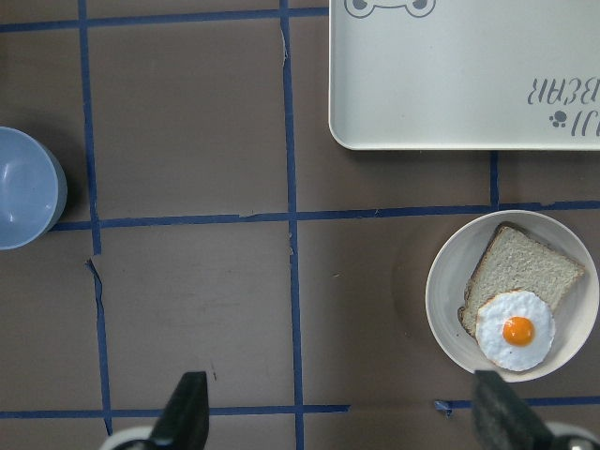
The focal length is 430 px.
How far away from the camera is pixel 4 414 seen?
1.793 ft

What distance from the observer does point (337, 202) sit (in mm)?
520

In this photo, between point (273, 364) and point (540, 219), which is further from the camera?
point (273, 364)

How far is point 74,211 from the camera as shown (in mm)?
528

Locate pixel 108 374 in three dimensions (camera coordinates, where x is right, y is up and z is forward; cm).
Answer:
(-24.1, -18.4, 54.0)

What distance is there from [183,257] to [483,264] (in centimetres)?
35.4

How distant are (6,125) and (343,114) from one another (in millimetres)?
407

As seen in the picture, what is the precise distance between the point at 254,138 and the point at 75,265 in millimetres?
269

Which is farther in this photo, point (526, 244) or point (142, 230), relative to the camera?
point (142, 230)

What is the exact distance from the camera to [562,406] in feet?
1.725

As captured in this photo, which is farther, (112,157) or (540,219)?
(112,157)

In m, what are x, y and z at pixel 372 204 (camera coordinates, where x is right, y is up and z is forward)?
(0.084, 0.026, 0.518)

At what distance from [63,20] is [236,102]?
229 millimetres

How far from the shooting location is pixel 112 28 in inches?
20.23

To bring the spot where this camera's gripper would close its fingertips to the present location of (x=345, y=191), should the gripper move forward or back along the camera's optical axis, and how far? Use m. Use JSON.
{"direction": "forward", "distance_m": 0.358}

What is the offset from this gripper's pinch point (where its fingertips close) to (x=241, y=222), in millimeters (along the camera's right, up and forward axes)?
(-86, 62, 364)

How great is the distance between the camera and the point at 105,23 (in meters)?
0.514

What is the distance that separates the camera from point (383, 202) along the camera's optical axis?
1.699ft

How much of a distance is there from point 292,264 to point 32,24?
422 mm

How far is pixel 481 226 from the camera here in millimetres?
501

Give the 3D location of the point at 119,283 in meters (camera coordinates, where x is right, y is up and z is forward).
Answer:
(-0.224, -0.070, 0.532)

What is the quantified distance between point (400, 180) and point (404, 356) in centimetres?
21.3

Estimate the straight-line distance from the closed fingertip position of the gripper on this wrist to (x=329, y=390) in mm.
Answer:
401

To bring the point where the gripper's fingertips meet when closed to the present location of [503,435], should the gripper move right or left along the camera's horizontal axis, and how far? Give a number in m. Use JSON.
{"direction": "right", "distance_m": 0.044}

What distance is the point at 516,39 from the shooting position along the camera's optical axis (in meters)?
0.502
